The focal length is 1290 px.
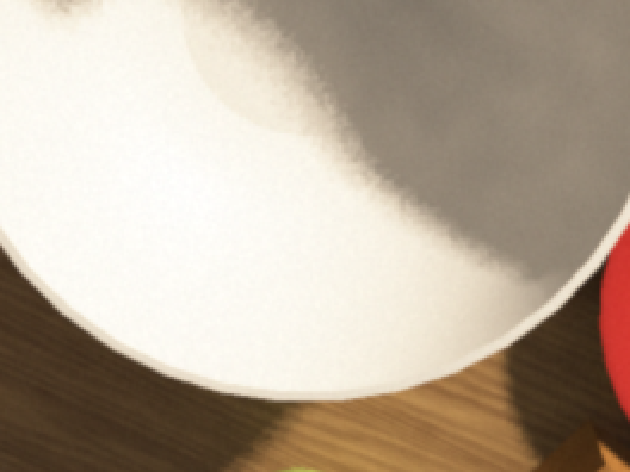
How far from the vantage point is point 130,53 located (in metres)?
0.38

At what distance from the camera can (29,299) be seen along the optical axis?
417mm

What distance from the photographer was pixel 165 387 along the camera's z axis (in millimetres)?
429

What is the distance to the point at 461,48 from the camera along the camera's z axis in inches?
14.83

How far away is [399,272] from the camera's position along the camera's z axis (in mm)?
378

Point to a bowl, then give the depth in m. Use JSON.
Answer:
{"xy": [306, 41], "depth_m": 0.378}

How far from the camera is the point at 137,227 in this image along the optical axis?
0.37 metres

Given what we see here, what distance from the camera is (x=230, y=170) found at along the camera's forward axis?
0.39 m

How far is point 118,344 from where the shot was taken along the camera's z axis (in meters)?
0.35
